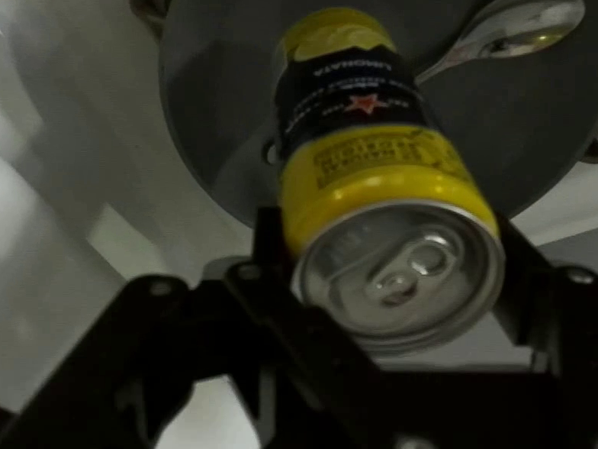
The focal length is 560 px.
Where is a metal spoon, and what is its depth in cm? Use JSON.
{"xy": [533, 21], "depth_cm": 25.6}
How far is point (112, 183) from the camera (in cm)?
36.1
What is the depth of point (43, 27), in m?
0.32
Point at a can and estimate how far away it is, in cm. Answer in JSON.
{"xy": [361, 104], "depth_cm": 16.1}
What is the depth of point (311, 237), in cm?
13.6
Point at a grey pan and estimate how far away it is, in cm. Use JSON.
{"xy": [514, 135], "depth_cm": 29.4}
